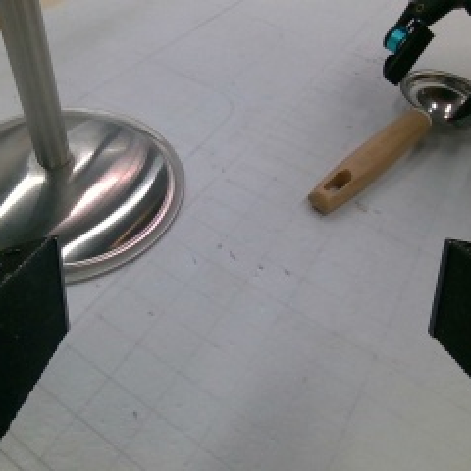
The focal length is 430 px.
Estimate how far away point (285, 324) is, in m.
0.208
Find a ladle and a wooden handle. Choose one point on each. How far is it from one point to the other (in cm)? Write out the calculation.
Ladle: pixel (436, 91), depth ≈ 33.9 cm
Wooden handle: pixel (364, 165), depth ≈ 26.4 cm
Difference across the image ≈ 11.3 cm
Depth difference = 33.9 - 26.4 = 7.5 cm
Total distance = √(difference across the image² + depth difference²) = √(11.3² + 7.5²) = 13.6 cm
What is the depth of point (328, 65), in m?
0.375
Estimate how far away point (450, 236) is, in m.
0.254
